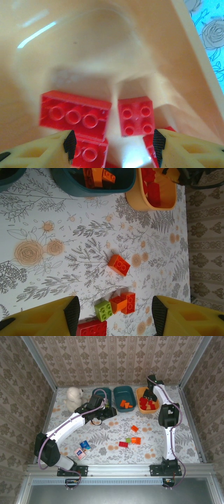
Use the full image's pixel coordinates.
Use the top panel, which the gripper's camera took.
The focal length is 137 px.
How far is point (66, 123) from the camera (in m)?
0.13
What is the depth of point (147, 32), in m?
0.12
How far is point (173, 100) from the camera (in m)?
0.14
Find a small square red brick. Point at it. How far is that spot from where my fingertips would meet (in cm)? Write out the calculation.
Where the fingertips would meet: pixel (114, 136), depth ≈ 9.3 cm
Small square red brick: pixel (135, 115), depth ≈ 12.3 cm
Ahead = object depth − fingertip depth = 12.3 − 9.3 = 3.0 cm
Right of the fingertips ≈ 2.0 cm
Down from the fingertips ≈ -0.7 cm
Straight-line distance = √(ahead² + right² + down²) = √(3.0² + 2.0² + (-0.7)²) = 3.7 cm
